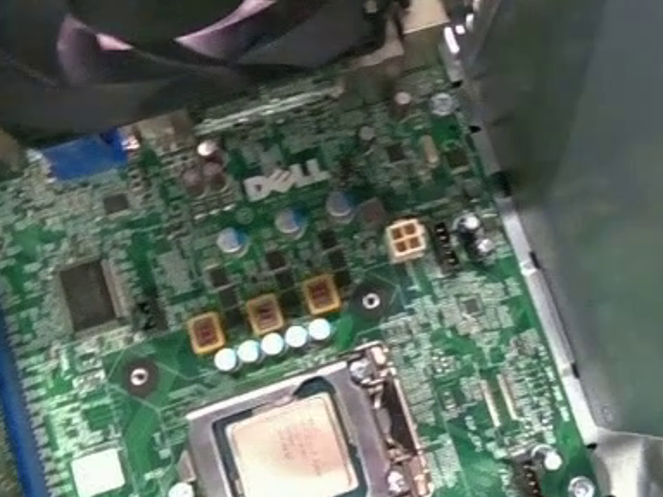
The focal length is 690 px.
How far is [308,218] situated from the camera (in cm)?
22.2

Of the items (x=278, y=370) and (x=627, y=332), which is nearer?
(x=627, y=332)

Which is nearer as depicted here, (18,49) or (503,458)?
(18,49)

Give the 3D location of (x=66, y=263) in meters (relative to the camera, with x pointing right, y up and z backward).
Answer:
(-0.083, -0.005, -0.220)

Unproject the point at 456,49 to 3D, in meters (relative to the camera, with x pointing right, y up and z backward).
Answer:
(0.045, 0.071, -0.243)

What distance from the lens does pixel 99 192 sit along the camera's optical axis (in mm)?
224

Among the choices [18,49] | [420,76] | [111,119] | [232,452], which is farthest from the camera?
[420,76]

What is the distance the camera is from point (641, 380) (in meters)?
0.18

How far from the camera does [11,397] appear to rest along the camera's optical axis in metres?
0.20

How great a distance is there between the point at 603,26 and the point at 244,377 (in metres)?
0.14

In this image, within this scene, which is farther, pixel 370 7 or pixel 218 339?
pixel 218 339

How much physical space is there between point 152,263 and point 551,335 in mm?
131

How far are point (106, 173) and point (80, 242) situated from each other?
0.02 metres

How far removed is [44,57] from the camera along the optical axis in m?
0.15

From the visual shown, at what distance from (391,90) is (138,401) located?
0.13 metres

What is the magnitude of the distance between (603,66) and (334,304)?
10.3cm

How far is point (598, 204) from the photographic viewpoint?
17.2cm

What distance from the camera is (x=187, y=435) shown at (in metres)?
0.21

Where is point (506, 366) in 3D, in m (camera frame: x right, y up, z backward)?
(0.056, -0.038, -0.213)

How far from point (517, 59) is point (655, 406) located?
103mm

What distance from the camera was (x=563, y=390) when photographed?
0.21m

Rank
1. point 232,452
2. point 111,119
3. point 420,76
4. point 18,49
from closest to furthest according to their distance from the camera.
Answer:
point 18,49
point 111,119
point 232,452
point 420,76

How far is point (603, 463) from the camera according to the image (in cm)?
21.6
